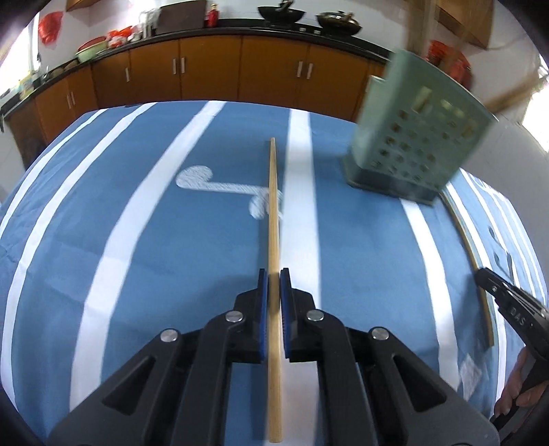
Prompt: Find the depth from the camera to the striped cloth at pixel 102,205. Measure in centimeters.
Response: Depth: 14.6 cm.

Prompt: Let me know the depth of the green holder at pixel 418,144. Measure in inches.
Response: The green holder at pixel 418,144 sits about 5.9 in away.

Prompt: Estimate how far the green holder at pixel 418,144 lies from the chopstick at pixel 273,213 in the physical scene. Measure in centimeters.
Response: 14.8 cm

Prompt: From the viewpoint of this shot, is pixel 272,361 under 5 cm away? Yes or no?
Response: No.

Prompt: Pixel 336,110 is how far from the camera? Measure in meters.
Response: 1.188 m.

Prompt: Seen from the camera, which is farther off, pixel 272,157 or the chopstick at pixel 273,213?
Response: Pixel 272,157 is the more distant one.

